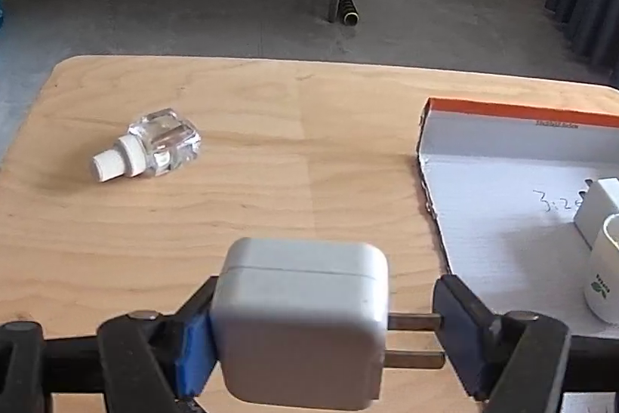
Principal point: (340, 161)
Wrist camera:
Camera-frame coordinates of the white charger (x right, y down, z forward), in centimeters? [-0.7, 3.3, 11.3]
